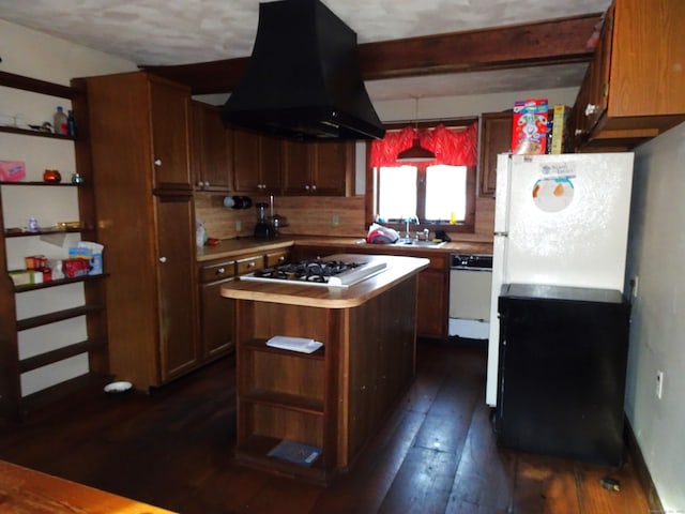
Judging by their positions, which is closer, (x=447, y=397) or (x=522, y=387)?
(x=522, y=387)

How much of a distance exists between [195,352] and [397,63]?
97.8 inches

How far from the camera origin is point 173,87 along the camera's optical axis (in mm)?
3154

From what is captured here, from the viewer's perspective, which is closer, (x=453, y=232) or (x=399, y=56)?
(x=399, y=56)

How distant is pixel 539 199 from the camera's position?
107 inches

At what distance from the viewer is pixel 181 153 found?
10.7 ft

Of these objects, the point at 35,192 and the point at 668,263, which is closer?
the point at 668,263

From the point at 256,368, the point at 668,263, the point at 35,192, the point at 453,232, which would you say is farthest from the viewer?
the point at 453,232

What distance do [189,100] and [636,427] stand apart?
3.40 meters

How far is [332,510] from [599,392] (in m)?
1.45

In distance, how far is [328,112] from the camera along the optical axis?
93.4 inches

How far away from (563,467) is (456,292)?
2.09 m

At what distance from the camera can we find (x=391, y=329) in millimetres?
2875

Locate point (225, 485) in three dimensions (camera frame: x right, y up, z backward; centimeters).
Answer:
(-55, -106, -220)

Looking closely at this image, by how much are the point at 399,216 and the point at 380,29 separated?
243 cm

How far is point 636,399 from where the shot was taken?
2541 millimetres

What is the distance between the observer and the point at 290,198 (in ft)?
17.9

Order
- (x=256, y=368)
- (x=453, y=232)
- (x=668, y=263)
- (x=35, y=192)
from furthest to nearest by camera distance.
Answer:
1. (x=453, y=232)
2. (x=35, y=192)
3. (x=256, y=368)
4. (x=668, y=263)

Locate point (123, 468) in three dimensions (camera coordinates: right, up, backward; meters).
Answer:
(-1.08, -1.04, -2.33)

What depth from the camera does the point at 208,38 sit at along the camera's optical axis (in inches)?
119

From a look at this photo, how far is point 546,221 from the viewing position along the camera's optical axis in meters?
2.71

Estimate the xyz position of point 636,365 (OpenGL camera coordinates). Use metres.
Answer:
(1.60, -0.59, -2.57)

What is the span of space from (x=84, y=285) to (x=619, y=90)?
3347 mm
